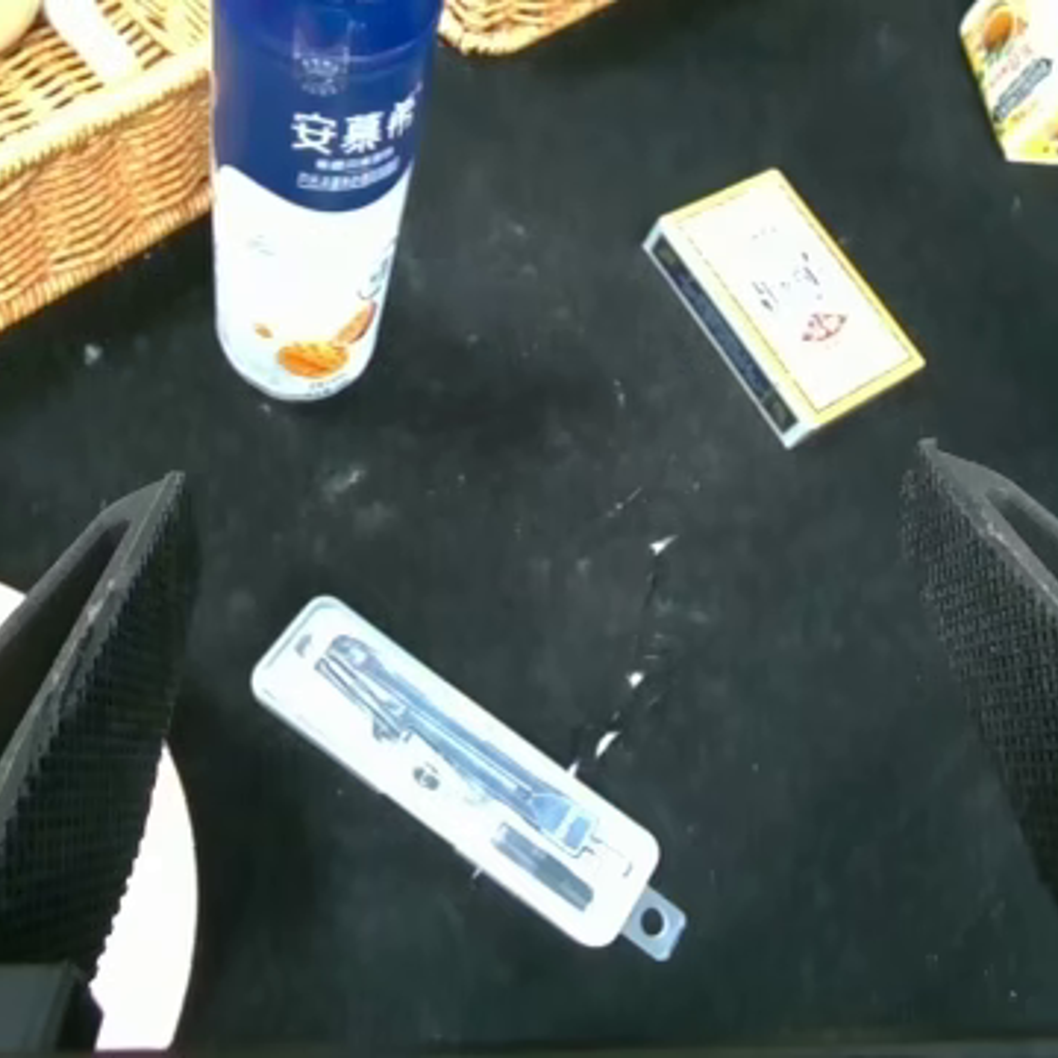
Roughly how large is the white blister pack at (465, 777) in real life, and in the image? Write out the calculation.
Real size ≈ 14.5 cm
Edge pixels: (281, 639), (678, 937)
Apparent size = √((678 − 281)² + (937 − 639)²) = 496 px
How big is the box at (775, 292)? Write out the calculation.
Real size ≈ 9.8 cm
Edge pixels: (708, 197), (858, 408)
Apparent size = √((858 − 708)² + (408 − 197)²) = 259 px
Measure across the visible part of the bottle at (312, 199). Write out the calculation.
Real size ≈ 4.6 cm
Edge pixels: (216, 199), (404, 199)
Apparent size = 404 − 216 = 188 px
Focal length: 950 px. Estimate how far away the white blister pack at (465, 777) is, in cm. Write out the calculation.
Depth = focal length × real size / apparent size = 950 × 14.5 / 496 = 27.8 cm
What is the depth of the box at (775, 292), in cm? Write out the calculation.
Depth = focal length × real size / apparent size = 950 × 9.8 / 259 = 35.9 cm
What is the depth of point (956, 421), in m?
0.368
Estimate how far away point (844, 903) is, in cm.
29.1
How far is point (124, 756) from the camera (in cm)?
9.3
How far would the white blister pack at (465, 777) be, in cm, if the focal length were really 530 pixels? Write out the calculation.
Depth = focal length × real size / apparent size = 530 × 14.5 / 496 = 15.5 cm
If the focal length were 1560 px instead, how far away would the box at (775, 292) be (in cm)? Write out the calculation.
Depth = focal length × real size / apparent size = 1560 × 9.8 / 259 = 59.0 cm
